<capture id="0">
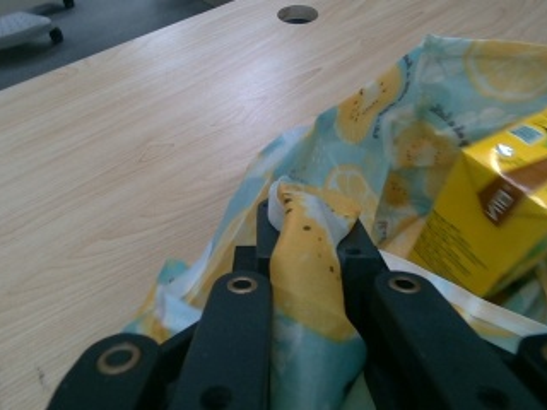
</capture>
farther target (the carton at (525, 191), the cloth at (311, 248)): the carton
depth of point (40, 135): 320mm
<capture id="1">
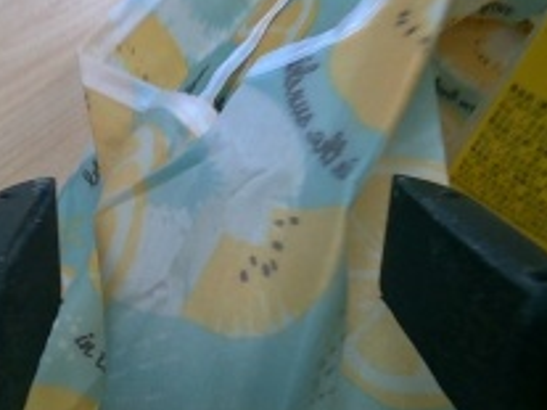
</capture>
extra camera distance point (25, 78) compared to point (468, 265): 109mm
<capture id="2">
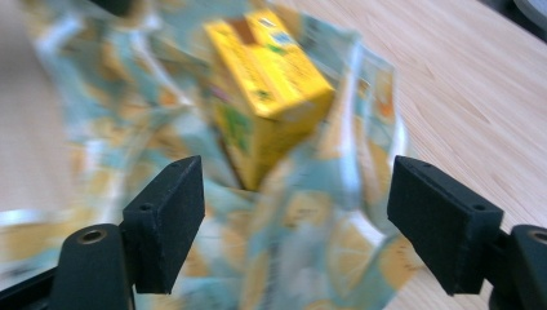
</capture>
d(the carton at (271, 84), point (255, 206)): 94mm
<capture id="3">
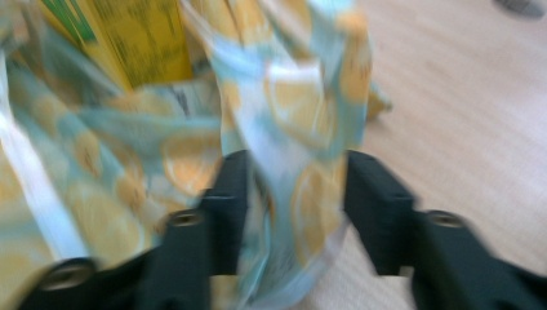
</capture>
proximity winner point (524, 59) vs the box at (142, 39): the box at (142, 39)
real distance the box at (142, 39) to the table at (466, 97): 211mm
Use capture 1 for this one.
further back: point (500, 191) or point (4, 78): point (4, 78)
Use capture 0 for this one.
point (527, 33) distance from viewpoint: 404mm
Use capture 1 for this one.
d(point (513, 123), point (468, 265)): 45mm
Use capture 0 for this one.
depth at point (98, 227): 258mm
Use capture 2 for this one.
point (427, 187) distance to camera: 80mm
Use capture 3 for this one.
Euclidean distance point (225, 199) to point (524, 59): 282mm
